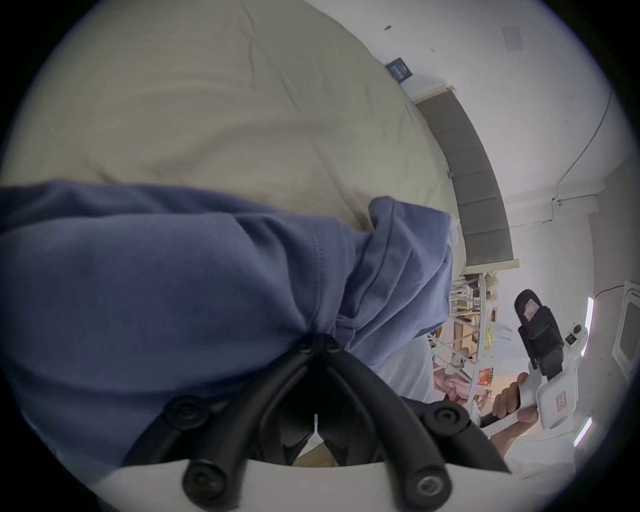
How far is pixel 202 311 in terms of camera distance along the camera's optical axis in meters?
0.07

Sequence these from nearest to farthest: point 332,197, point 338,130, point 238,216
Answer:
point 238,216, point 332,197, point 338,130

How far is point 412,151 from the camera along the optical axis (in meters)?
0.39

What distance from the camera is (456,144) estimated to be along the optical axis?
0.77 m

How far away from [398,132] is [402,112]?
0.707ft

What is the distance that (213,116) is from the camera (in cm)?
8.1

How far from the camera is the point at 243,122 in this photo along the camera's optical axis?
0.10 m

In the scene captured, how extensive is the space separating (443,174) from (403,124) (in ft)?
1.55

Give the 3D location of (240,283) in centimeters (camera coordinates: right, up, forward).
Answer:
(-3.4, -1.1, 7.5)

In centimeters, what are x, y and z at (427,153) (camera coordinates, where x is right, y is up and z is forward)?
(39.9, 38.3, 56.3)

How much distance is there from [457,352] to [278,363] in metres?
1.50

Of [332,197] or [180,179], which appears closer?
[180,179]

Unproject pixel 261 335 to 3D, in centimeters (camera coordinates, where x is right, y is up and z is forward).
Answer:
(-2.9, -3.8, 8.5)

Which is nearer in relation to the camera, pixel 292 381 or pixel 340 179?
pixel 292 381

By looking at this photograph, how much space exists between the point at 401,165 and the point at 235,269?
0.33m

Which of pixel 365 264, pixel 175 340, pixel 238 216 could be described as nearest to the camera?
pixel 175 340

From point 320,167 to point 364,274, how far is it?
3.59 inches

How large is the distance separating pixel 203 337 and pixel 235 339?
0.050 ft

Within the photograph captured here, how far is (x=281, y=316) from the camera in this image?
8.8 centimetres

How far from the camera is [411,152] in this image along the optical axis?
0.39 meters

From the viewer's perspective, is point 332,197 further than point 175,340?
Yes

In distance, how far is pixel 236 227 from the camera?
0.08m

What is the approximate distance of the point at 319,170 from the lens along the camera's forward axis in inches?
5.52
